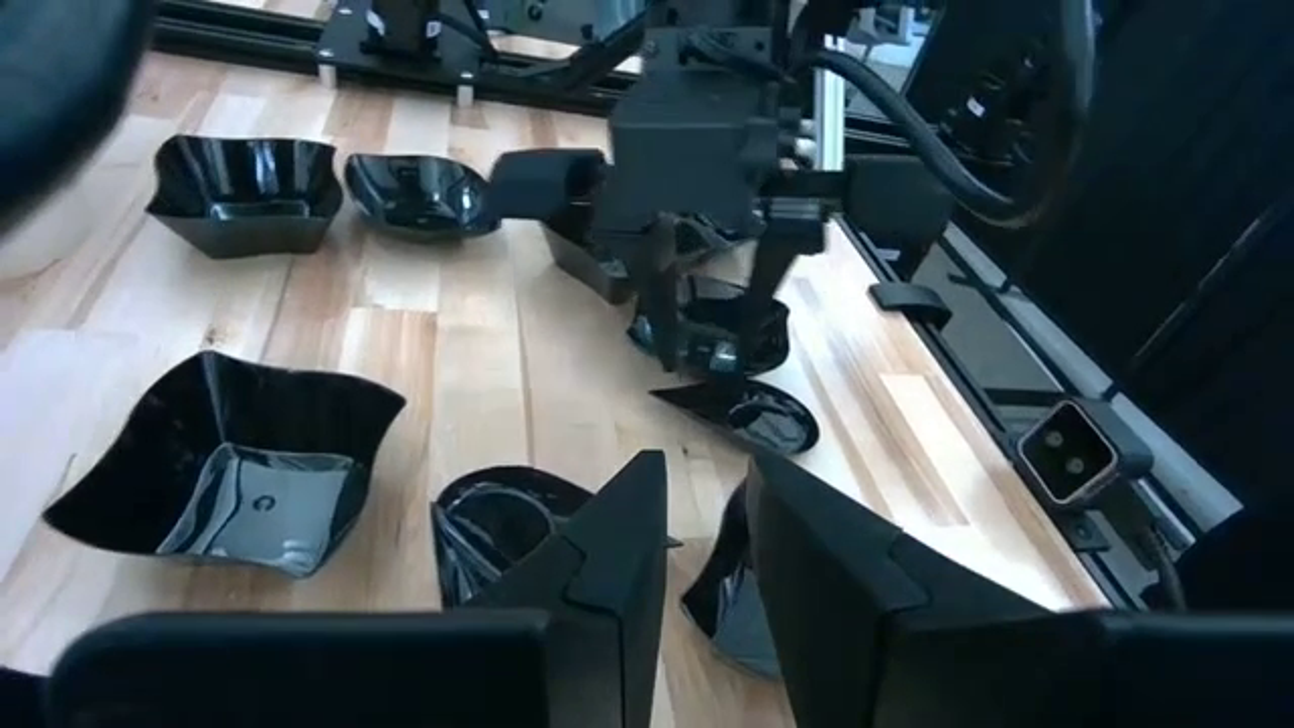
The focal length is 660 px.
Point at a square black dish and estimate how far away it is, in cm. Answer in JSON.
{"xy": [227, 482], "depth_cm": 25.7}
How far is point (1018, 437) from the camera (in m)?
0.383
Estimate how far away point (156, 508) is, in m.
0.232
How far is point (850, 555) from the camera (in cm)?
6.9
